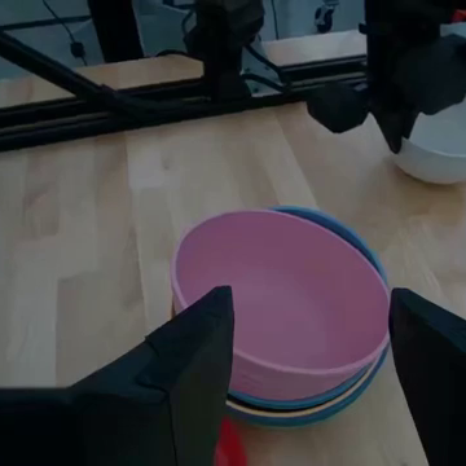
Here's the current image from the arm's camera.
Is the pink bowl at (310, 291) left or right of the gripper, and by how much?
0.9 inches to the right.

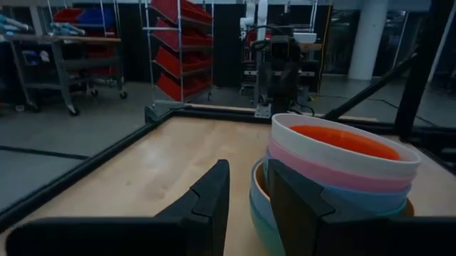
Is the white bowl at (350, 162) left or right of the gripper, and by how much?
3.4 inches to the right.

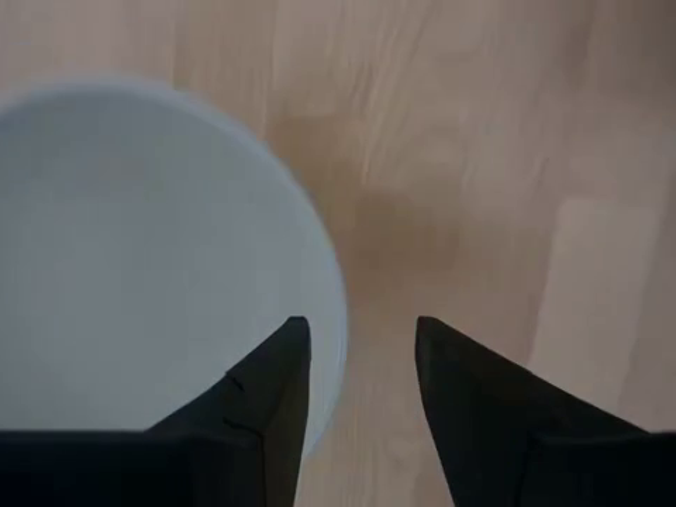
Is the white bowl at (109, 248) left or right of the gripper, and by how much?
4.2 inches to the left.

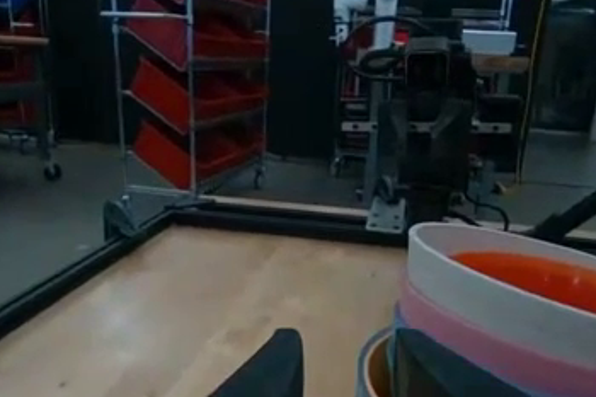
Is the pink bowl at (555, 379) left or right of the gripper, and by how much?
3.1 inches to the right.

